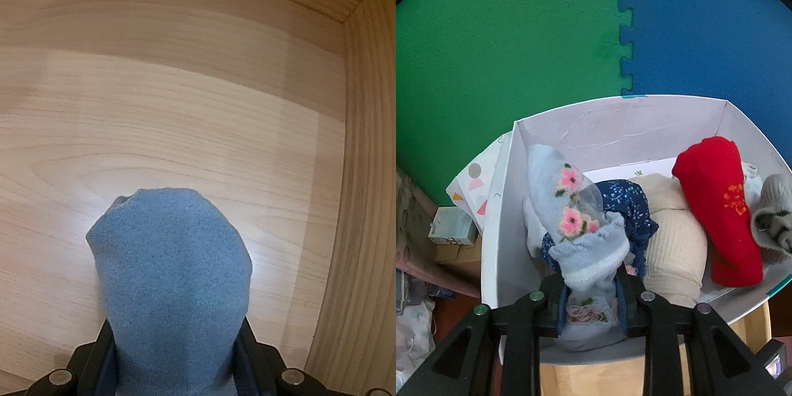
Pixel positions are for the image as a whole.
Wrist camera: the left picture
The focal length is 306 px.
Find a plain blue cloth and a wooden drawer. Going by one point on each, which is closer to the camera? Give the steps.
Plain blue cloth: at (172, 297), depth ≈ 8.8 cm
Wooden drawer: at (79, 114), depth ≈ 15.5 cm
Comparison: 8.8 < 15.5
Closer: plain blue cloth
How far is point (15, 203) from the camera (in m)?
0.148
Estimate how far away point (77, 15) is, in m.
0.158
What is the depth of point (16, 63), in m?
0.152
